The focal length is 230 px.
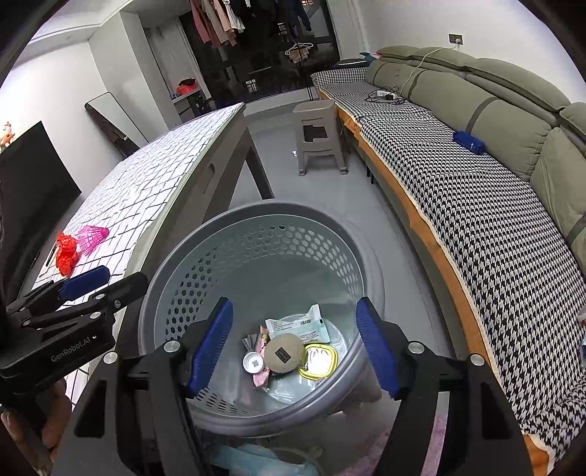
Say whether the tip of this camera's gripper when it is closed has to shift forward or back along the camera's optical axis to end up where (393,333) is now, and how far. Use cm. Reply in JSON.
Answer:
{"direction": "back", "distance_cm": 4.5}

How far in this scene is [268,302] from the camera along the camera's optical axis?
40.0 centimetres

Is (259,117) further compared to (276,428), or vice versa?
(259,117)

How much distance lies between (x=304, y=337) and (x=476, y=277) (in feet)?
1.39

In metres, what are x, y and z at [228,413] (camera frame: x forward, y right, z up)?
(0.152, -0.057, -0.142)

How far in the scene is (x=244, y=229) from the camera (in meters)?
0.30

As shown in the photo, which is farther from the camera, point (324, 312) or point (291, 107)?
point (291, 107)

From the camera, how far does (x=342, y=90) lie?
172.2cm

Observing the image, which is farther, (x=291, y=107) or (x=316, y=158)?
(x=291, y=107)

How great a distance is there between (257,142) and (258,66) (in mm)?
1561

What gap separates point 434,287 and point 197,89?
377.6 centimetres

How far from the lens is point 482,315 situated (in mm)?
360

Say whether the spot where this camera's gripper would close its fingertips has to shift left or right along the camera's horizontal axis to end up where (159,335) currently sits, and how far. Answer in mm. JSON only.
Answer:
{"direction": "left", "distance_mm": 157}

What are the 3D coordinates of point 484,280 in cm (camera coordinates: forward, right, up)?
(37.9, 44.0, -7.0)

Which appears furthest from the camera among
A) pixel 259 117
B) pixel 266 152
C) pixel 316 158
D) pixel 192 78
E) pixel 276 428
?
pixel 259 117

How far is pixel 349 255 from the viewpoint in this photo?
0.22m

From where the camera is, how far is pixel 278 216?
285 millimetres

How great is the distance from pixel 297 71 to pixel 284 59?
0.961ft

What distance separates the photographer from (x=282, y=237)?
1.021 ft

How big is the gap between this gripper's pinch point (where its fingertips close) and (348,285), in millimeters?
147

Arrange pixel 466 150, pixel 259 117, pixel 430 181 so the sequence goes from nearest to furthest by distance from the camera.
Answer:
pixel 430 181 → pixel 466 150 → pixel 259 117

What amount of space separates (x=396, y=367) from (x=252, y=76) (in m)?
3.87

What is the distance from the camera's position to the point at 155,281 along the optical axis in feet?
0.79

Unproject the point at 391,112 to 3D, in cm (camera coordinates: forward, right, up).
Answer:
(109.7, 59.7, 83.9)

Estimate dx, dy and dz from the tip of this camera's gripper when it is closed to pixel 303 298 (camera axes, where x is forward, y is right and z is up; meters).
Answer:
(0.268, 0.016, -0.051)

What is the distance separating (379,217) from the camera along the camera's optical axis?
117.3cm

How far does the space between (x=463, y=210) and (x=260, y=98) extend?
11.791 ft
